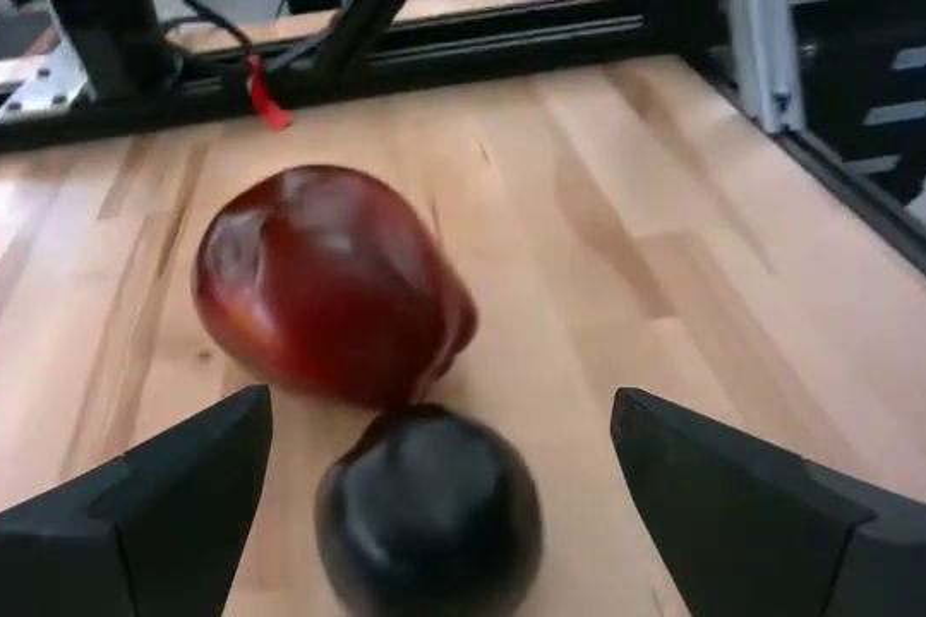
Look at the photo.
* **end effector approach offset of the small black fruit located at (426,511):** 7 millimeters.
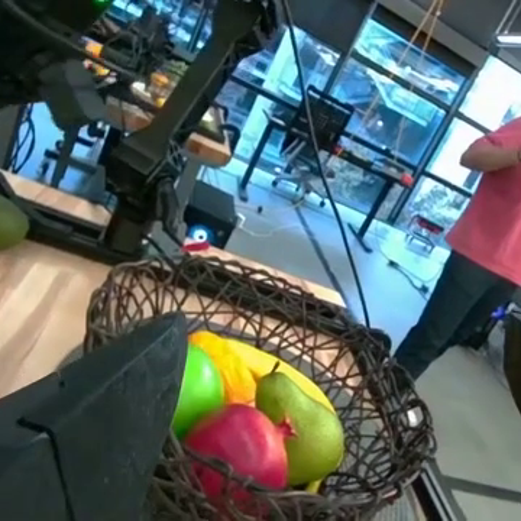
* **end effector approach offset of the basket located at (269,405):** 223 millimeters.
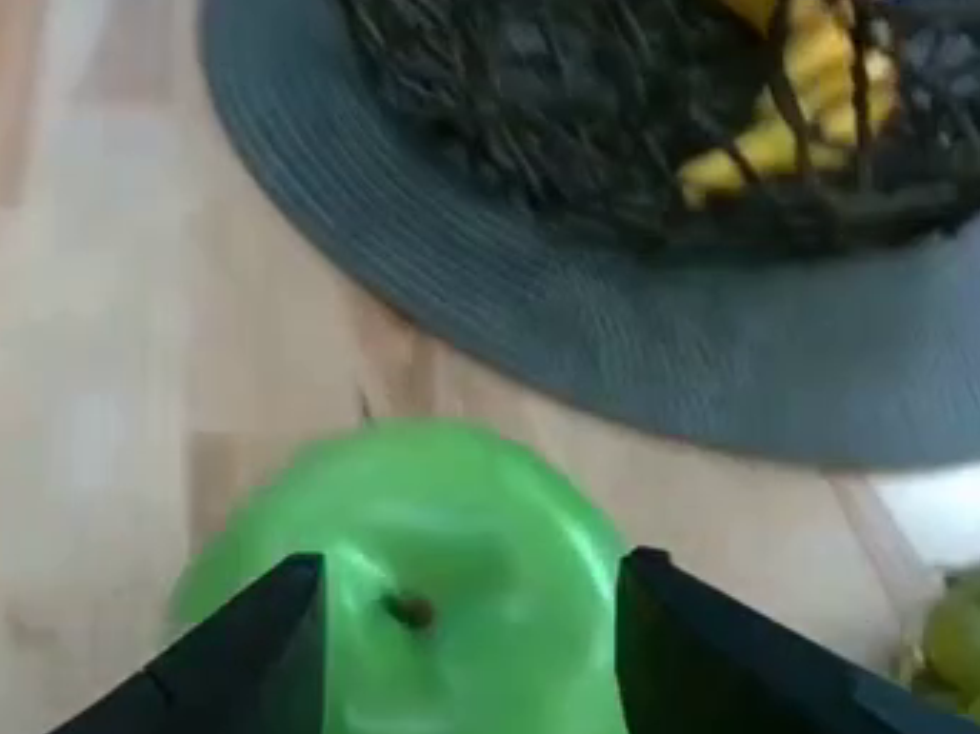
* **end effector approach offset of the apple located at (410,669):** 15 millimeters.
